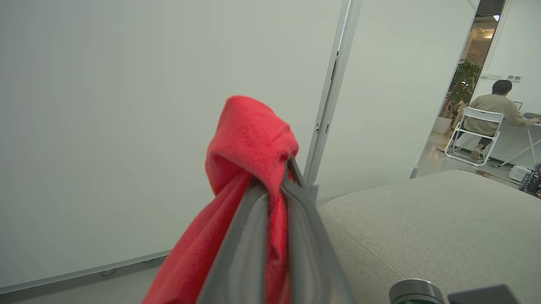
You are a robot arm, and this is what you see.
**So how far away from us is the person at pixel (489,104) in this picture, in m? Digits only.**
2.370

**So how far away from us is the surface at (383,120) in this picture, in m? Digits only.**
0.971

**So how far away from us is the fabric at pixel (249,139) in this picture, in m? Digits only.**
0.079

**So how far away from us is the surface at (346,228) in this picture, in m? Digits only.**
0.484

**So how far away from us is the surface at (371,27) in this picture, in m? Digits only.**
0.728

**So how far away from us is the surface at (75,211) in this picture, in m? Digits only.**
0.457

